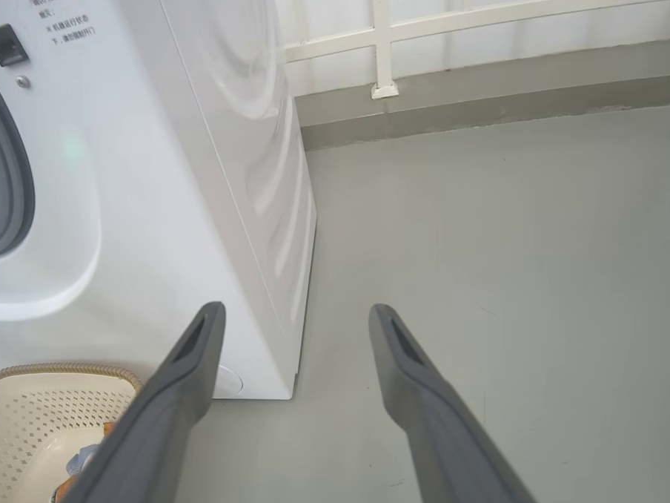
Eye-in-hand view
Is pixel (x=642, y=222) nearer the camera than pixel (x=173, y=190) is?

no

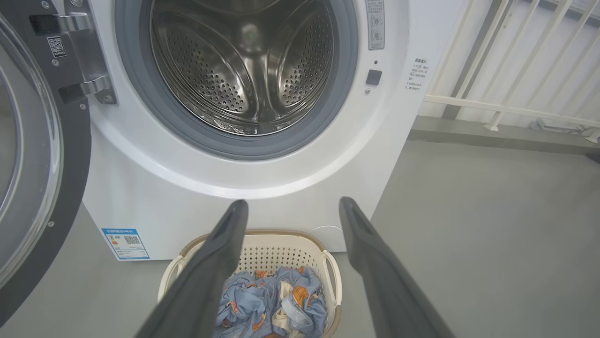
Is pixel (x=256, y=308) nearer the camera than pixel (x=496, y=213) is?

yes

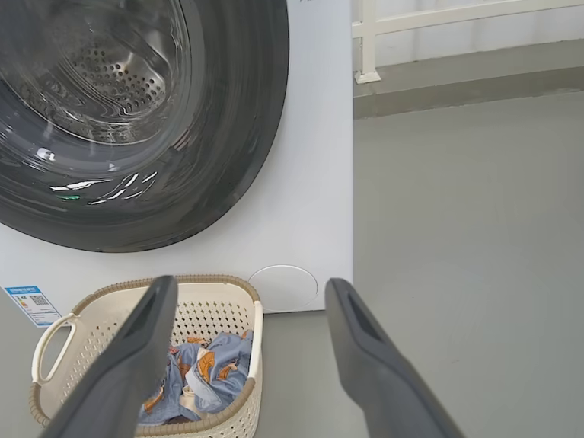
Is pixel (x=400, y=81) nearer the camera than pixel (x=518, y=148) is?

no

